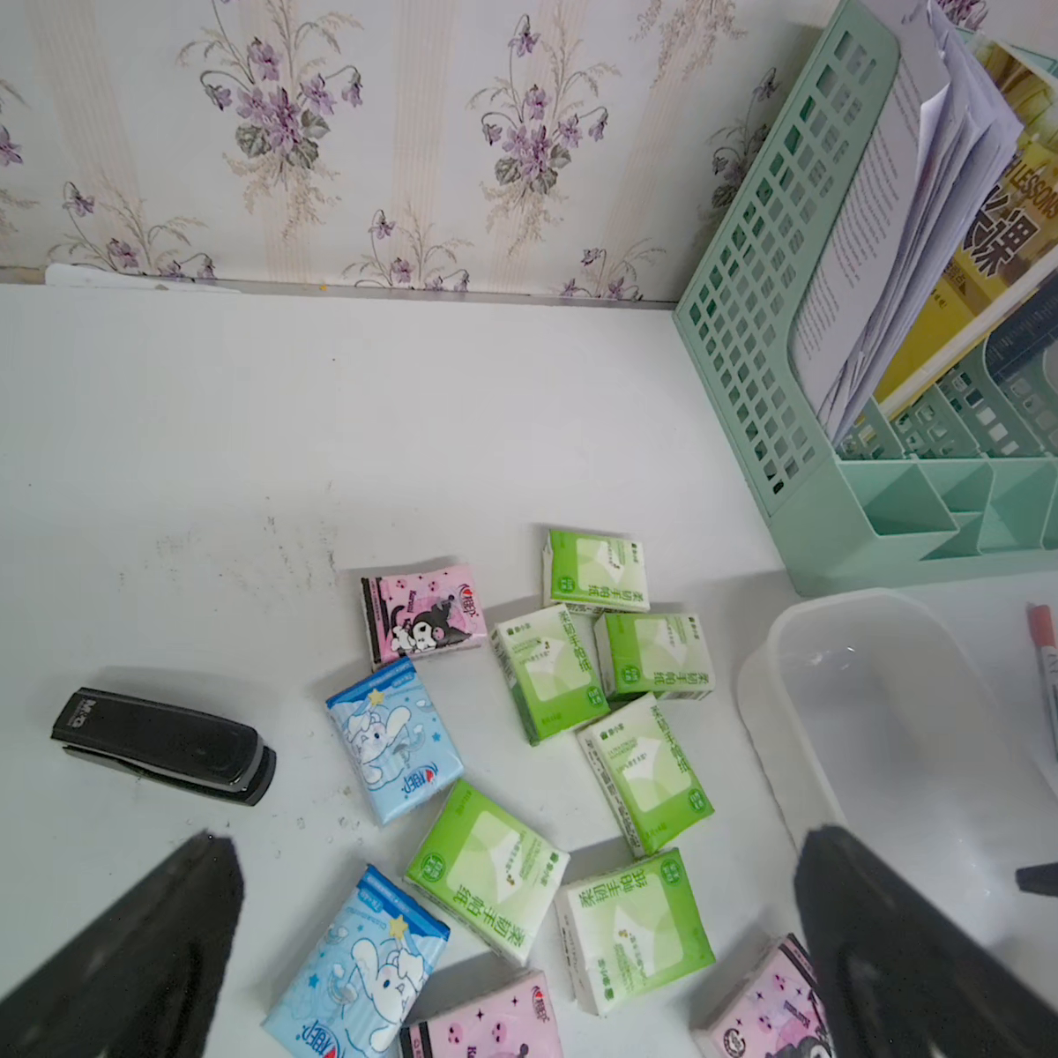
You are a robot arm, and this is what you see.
The width across the pink pack seen at [423, 611] works out to 0.049m.
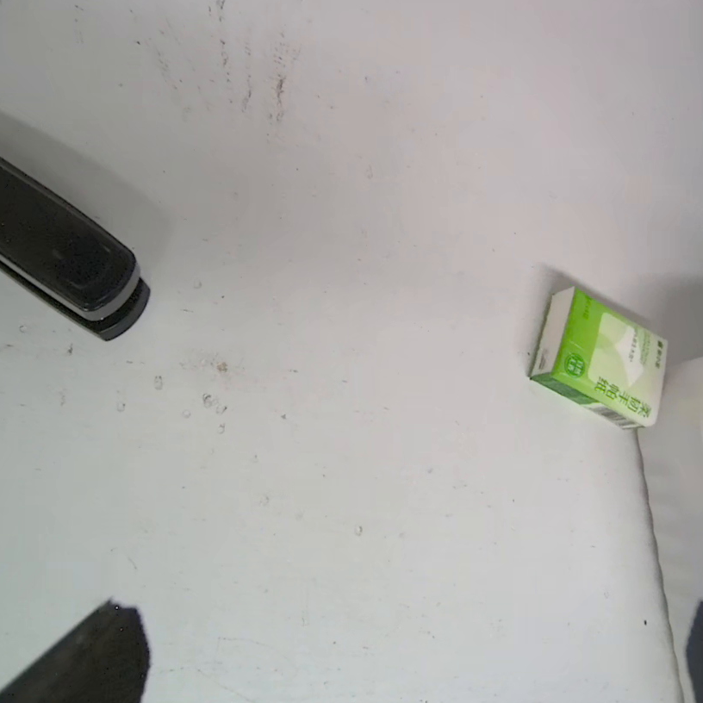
The width across the green pack seen at [600, 358] works out to 0.054m.
